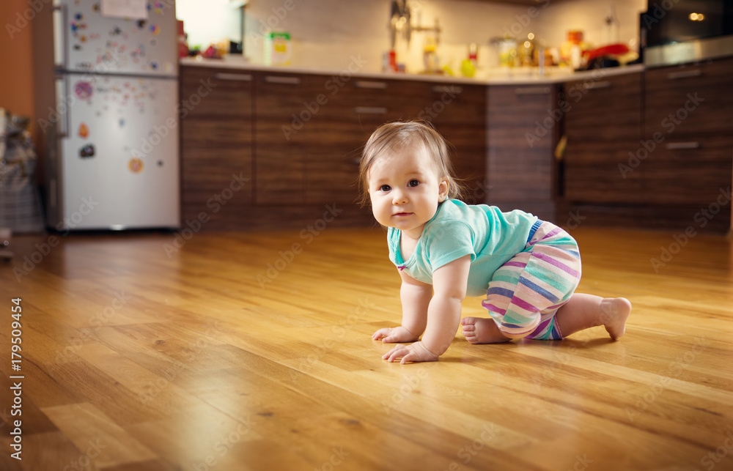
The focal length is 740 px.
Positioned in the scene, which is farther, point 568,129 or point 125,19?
point 568,129

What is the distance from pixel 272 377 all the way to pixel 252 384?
0.15 feet

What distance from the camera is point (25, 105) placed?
4691 millimetres

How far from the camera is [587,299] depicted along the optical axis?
135 centimetres

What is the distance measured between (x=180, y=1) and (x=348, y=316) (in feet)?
12.1

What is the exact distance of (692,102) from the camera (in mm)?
4039

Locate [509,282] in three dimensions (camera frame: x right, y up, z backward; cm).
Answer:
(25, -8, -129)

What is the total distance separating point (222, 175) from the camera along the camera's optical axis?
14.1 ft

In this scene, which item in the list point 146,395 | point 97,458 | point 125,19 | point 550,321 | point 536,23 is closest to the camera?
point 97,458

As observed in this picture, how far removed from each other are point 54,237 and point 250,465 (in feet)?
11.4

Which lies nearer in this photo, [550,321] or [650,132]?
[550,321]

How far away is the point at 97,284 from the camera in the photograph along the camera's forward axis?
2.16 metres

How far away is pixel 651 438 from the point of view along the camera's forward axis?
811 mm

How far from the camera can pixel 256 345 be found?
1.32m

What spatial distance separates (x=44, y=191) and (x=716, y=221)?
396 cm

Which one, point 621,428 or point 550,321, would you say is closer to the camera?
point 621,428

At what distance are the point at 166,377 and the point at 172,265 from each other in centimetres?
162

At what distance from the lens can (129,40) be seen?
4016 mm

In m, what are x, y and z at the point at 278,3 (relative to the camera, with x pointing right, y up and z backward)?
(-0.60, 1.57, -5.03)

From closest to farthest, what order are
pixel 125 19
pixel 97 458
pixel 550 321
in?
pixel 97 458
pixel 550 321
pixel 125 19

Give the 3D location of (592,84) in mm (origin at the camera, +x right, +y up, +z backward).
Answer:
(1422, 949, -4680)

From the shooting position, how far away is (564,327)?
4.47 ft

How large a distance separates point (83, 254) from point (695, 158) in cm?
315
